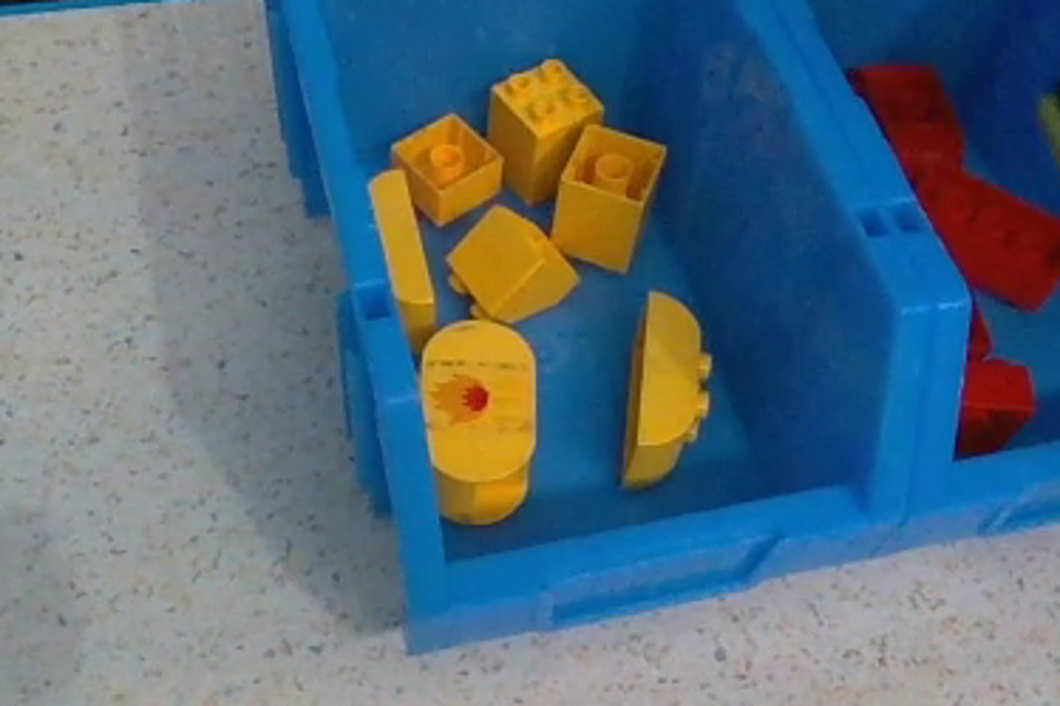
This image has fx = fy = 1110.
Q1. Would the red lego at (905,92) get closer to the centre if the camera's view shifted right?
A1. yes

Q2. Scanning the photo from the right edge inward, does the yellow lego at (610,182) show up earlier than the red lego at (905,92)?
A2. no

